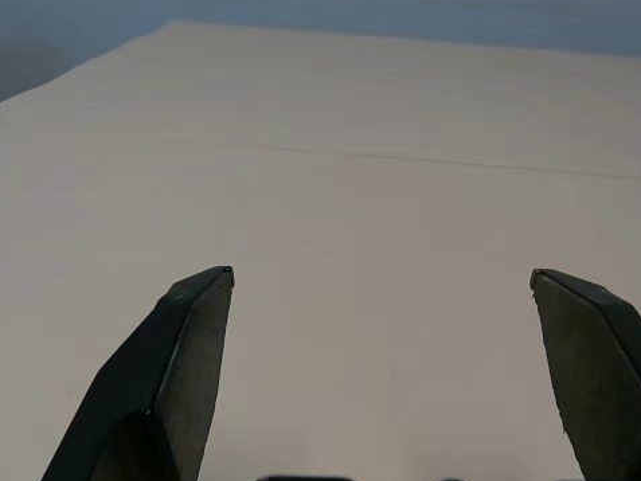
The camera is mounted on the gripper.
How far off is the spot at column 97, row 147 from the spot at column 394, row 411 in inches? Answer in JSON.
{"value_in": 13.7}
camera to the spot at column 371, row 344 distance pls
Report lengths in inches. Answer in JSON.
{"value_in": 9.7}
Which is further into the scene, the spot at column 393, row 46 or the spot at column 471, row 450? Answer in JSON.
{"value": "spot at column 393, row 46"}
